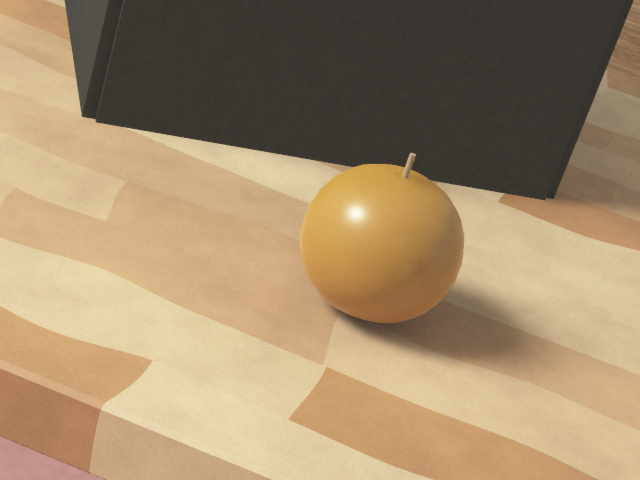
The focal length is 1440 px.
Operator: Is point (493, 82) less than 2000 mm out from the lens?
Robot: Yes
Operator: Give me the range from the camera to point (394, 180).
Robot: 561 mm
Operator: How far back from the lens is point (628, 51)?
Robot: 2930 mm
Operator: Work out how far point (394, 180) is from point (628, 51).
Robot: 2470 mm
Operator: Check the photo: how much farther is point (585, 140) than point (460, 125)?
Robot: 133 mm
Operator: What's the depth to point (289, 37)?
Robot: 675 mm
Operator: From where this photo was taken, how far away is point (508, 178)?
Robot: 739 mm
